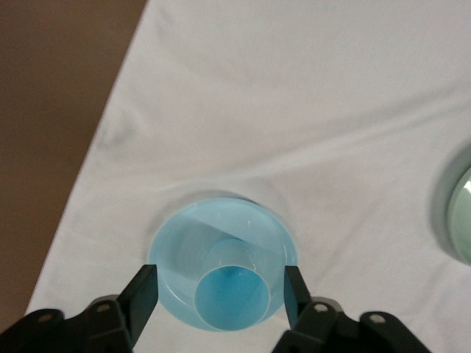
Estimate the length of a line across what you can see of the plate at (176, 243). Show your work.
True size ≈ 14.5 cm
Edges: (207, 200), (241, 329)
Size in pixels = √((241 − 207)² + (329 − 200)²) = 133 px
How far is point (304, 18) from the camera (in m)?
0.301
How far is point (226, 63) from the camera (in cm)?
30.9
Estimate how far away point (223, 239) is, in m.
0.352
